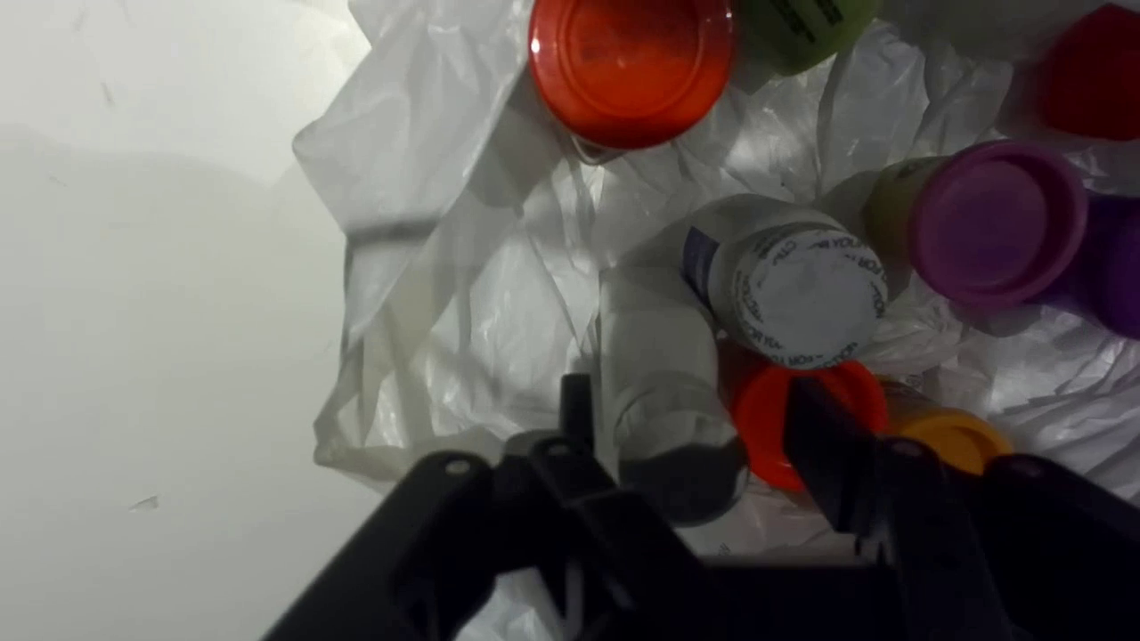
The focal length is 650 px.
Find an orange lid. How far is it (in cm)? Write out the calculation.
Pixel: (631, 56)
Edge pixels: (533, 74), (728, 74)
Size in pixels = 728 - 533 = 195 px
True size ≈ 4.1 cm
Distance from the camera = focal length * true size / size in pixels = 650 * 4.1 / 195 = 13.7 cm
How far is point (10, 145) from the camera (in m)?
0.251
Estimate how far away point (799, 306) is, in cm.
17.7
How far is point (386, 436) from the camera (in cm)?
20.7
